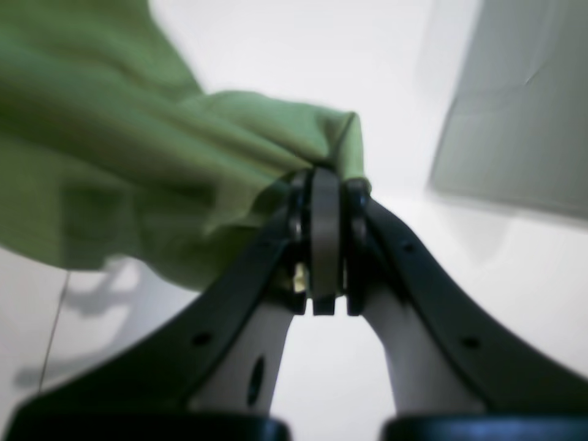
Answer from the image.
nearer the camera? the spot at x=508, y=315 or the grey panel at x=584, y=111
grey panel at x=584, y=111
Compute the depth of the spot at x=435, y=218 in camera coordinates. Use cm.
42.7
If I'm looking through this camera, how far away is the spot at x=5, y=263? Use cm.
28.8
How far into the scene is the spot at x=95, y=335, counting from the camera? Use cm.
32.3
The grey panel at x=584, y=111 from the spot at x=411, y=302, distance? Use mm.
316
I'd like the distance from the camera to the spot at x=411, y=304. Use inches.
2.5
